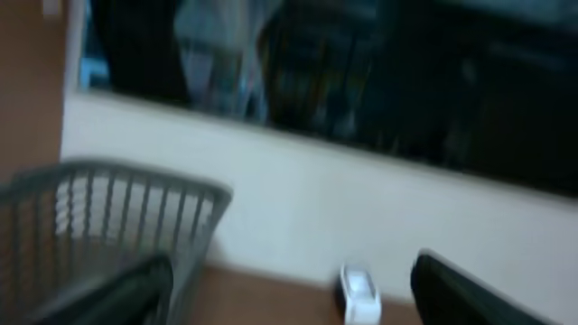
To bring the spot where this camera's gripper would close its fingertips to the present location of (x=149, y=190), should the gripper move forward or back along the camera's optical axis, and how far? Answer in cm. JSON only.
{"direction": "forward", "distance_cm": 47.9}

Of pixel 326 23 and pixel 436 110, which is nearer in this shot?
pixel 326 23

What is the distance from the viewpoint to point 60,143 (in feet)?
2.254

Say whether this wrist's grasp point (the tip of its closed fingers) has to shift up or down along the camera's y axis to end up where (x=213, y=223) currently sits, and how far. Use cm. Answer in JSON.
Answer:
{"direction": "down", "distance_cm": 6.0}

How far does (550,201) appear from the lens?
0.774m

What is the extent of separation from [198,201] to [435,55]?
61.5 cm

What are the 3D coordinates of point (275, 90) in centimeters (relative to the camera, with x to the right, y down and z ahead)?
(-3.6, -16.9, 68.9)

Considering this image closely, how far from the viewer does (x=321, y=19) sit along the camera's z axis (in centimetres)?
65.1

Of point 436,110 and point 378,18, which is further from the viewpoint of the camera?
point 436,110

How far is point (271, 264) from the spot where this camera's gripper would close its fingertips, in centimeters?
76.1

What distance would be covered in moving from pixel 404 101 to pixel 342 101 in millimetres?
147

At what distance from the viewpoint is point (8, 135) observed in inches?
21.07

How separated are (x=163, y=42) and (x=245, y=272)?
598 mm

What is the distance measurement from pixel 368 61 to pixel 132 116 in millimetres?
583

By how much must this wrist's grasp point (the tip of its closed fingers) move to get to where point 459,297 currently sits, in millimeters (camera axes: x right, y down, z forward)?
(42, -1, -25)

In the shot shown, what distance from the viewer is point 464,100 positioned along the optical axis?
27.45 inches

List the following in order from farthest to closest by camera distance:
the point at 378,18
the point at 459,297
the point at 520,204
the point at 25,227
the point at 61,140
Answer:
the point at 520,204 → the point at 61,140 → the point at 378,18 → the point at 25,227 → the point at 459,297

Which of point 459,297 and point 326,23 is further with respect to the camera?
point 326,23

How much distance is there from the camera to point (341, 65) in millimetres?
675

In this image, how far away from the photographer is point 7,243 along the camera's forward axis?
44.3 cm

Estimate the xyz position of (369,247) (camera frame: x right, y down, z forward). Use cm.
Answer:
(21.5, 23.3, 80.5)

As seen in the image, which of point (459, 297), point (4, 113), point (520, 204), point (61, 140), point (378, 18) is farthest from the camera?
point (520, 204)

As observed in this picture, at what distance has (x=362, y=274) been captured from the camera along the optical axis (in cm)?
74.1

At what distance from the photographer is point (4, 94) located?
1.670 ft

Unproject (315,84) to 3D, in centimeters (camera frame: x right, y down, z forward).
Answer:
(5.6, -18.4, 68.6)

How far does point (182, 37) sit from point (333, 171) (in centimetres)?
47.5

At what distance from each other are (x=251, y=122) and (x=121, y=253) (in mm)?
398
